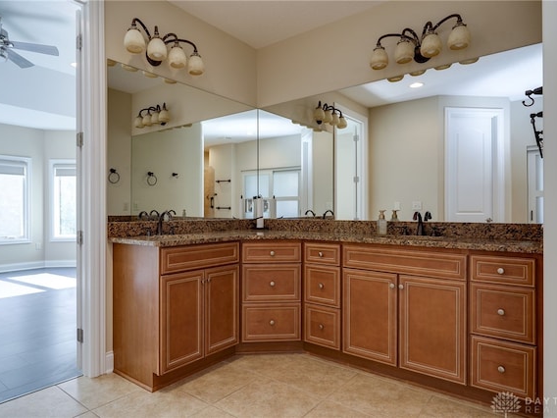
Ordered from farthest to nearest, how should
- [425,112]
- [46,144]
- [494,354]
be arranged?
[46,144]
[425,112]
[494,354]

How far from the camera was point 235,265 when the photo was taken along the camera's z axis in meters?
2.56

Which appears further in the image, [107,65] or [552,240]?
[107,65]

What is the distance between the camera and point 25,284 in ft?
17.0

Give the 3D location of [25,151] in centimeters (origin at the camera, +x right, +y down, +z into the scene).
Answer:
(-463, -105, 639)

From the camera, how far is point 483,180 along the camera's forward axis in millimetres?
2317

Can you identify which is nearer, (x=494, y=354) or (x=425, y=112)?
(x=494, y=354)

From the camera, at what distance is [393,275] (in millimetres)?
2147

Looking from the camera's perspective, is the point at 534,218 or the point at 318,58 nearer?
the point at 534,218

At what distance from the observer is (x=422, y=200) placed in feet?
8.40

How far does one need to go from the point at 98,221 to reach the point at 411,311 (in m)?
2.08

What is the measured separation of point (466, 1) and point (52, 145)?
706 cm

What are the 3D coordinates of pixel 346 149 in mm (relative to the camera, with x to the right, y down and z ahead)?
(596, -517, 2969)

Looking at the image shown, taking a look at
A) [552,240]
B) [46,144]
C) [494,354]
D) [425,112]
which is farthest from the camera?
[46,144]

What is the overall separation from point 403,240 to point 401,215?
1.90ft

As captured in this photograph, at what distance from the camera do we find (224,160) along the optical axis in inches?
131

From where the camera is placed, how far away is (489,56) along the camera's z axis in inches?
87.8

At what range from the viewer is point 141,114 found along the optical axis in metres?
2.63

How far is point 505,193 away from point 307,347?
1.77 m

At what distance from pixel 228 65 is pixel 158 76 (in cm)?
80

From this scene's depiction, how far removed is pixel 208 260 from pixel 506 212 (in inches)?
78.8

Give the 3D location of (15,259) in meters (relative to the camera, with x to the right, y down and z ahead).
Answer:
(-4.79, 0.92, 6.35)

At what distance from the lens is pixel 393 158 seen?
107 inches
